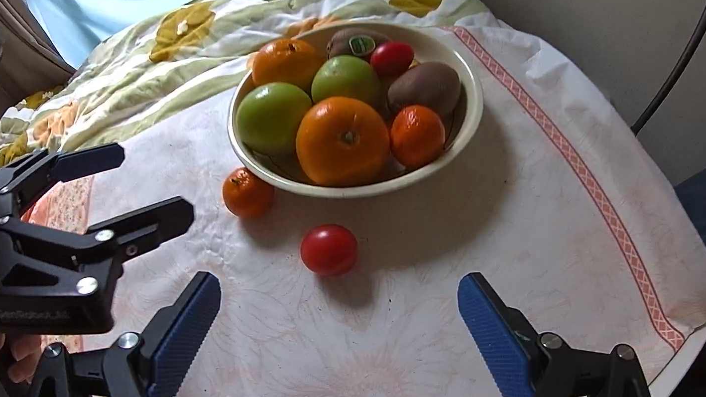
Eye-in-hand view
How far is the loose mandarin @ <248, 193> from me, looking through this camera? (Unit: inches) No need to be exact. Somewhere near 8 inches.
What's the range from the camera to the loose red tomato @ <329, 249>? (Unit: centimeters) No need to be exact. About 17 centimeters.
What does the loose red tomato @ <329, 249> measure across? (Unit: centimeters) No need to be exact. About 3 centimeters across.
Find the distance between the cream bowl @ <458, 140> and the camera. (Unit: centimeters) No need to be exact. The camera is 18 centimeters from the cream bowl @ <458, 140>.
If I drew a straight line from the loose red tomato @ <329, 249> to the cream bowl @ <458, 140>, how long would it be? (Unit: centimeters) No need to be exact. Approximately 10 centimeters.
